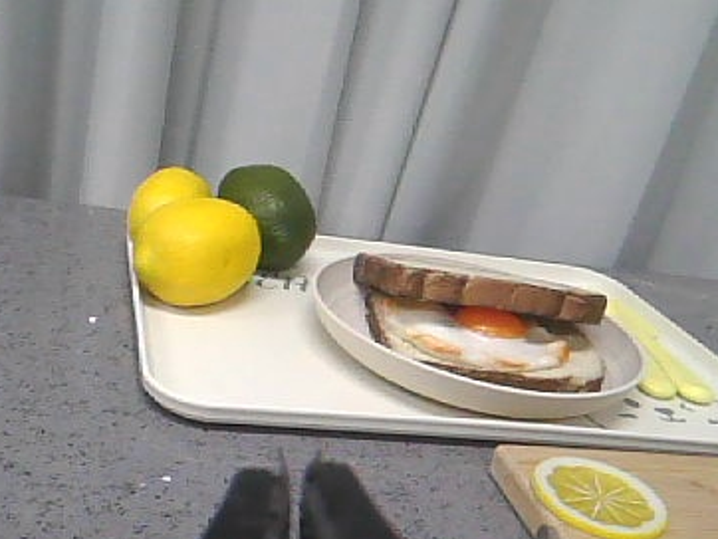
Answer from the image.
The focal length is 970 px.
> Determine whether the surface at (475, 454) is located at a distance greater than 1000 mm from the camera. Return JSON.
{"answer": false}
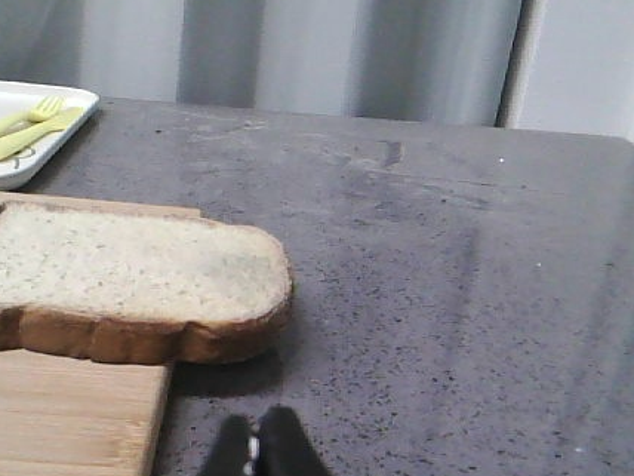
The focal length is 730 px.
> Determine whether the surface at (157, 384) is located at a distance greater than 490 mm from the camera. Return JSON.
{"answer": false}
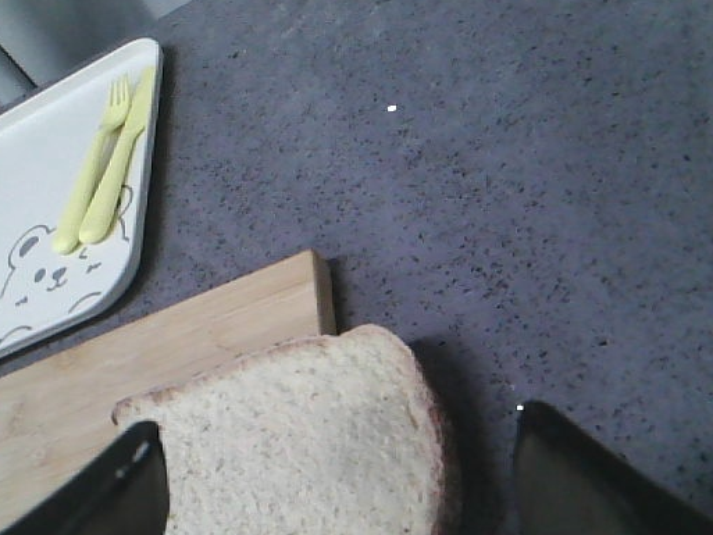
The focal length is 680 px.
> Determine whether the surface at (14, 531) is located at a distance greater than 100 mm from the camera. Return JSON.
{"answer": false}
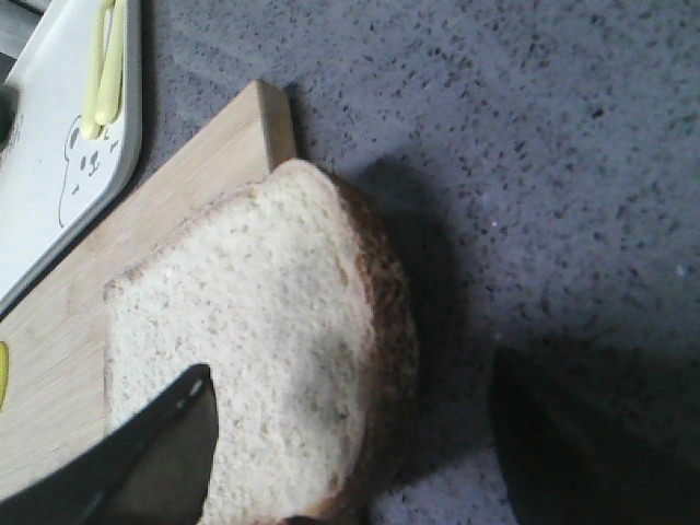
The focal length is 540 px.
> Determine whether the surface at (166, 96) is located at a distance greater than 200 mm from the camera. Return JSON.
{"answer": true}
